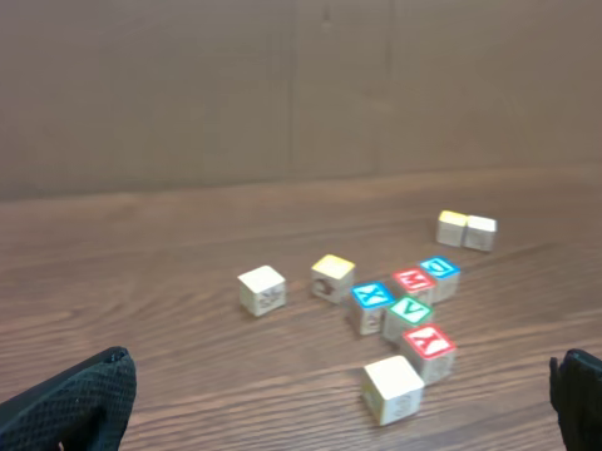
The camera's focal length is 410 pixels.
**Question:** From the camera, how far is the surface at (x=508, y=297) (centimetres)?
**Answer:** 38.7

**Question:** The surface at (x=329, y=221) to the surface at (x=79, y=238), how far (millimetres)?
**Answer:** 288

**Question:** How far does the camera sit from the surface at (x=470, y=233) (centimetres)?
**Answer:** 46.0

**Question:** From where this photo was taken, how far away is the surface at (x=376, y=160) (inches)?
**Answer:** 26.1

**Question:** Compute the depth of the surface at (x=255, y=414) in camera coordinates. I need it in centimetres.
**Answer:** 28.1

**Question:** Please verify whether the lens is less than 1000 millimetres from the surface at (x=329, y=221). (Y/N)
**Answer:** Y

